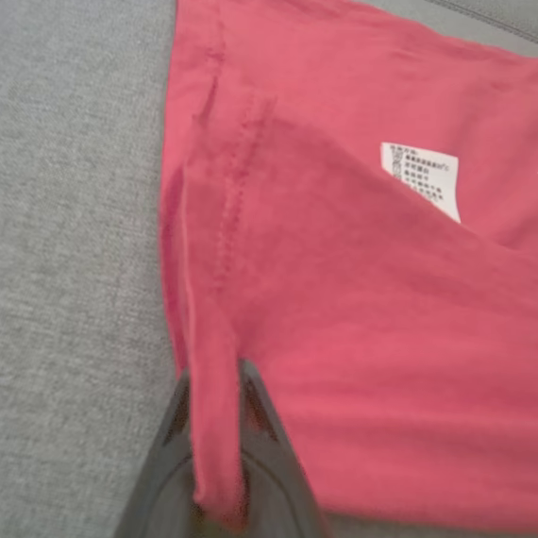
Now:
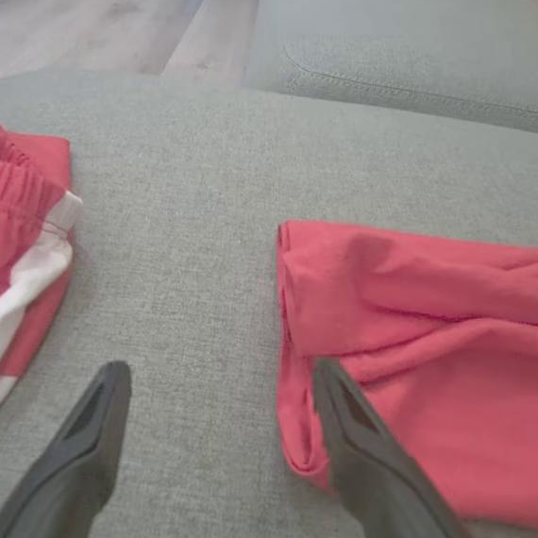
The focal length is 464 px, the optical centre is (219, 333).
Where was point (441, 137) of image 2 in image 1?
out of view
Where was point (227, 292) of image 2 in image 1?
[113, 91]
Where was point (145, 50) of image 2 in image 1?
out of view
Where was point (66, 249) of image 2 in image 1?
out of view
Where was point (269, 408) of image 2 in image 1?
[142, 218]
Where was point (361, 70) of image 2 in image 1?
out of view
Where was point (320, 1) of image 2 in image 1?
out of view
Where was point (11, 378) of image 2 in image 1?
out of view
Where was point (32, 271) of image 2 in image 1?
out of view
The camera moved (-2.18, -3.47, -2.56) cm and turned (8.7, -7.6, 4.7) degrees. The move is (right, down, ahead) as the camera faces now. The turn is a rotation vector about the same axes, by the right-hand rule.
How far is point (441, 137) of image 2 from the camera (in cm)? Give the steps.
Match in image 1: out of view, so can't triangulate
Depth ≈ 30.5 cm
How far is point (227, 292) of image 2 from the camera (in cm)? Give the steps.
Match in image 1: (113, 91)
Lens distortion: small
Without the rotation = (113, 91) rotated by (-8.7, 7.6, -4.7) degrees = (166, 185)
Disparity in y = 185 - 292 = -107 px
Pixels from centre = 185 - 333 = -148 px
Depth = (focal length · move down - pixels from centre · move ahead) / disparity = (464 · (-3.47) - (-148) · (-2.56)) / (-107) = (-1610.08 - 378.88) / (-107) = -1988.96 / (-107) = 18.6 cm
